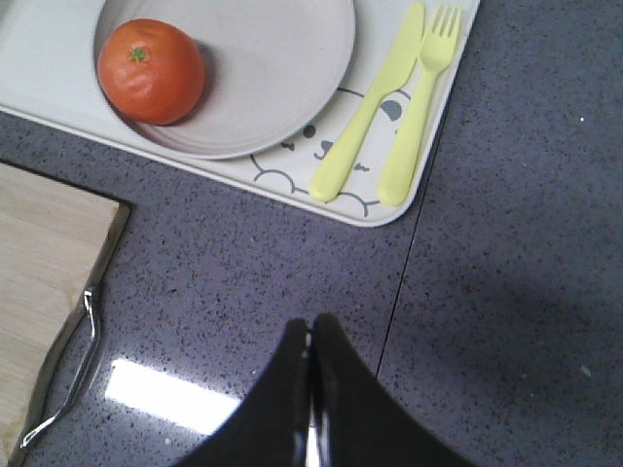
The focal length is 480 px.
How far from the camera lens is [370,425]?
0.230 feet

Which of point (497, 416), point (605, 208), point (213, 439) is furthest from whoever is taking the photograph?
point (605, 208)

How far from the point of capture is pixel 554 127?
0.34 meters

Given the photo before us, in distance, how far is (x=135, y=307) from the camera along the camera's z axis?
0.34m

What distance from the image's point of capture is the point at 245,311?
33.4cm

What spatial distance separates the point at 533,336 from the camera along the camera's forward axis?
1.023 feet

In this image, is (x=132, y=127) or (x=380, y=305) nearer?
(x=380, y=305)

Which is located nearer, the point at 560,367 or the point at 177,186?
the point at 560,367

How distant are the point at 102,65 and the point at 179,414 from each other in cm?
24.2

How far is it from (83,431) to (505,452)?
275 millimetres

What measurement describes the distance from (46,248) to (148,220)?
0.07 metres

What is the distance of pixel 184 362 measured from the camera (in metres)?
0.33

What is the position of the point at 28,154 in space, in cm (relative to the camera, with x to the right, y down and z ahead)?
(-21.9, -5.3, 37.9)

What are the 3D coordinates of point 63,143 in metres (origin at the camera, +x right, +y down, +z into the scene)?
(-0.192, -0.062, 0.379)

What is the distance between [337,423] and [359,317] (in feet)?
0.85

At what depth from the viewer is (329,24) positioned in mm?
376

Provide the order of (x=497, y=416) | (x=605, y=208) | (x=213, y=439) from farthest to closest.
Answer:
(x=605, y=208) > (x=497, y=416) > (x=213, y=439)

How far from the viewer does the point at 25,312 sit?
33.3 cm

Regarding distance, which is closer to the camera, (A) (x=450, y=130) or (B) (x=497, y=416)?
(B) (x=497, y=416)

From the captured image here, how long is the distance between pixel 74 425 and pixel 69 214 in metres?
0.14

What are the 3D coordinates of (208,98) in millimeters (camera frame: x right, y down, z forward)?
(-77, -95, 372)

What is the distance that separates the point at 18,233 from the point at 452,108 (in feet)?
1.07

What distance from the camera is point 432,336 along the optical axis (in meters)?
0.32
